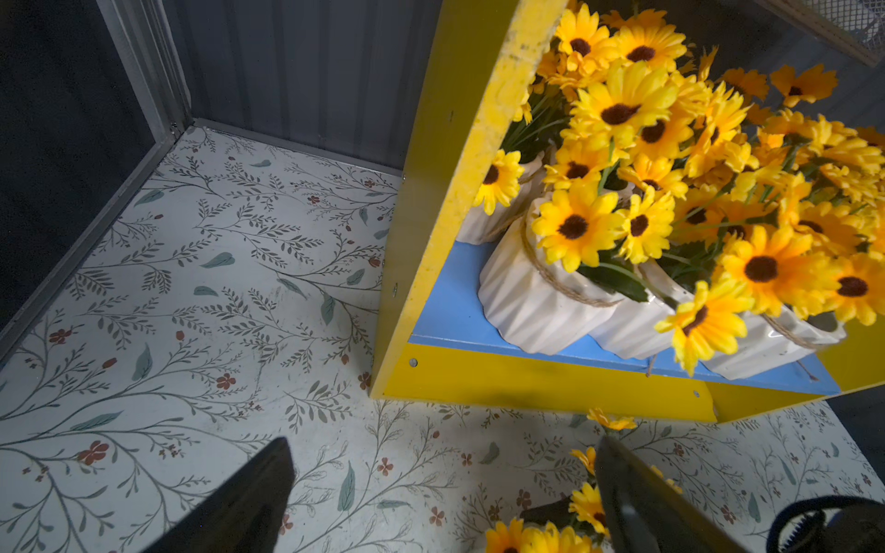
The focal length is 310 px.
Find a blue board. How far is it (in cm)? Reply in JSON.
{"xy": [453, 325], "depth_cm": 23.0}
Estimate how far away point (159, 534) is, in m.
0.23
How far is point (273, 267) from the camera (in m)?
0.36
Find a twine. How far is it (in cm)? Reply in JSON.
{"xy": [779, 327], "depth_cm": 24.3}
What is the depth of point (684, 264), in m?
0.21
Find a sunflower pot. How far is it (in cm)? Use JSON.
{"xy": [539, 319], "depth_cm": 20.6}
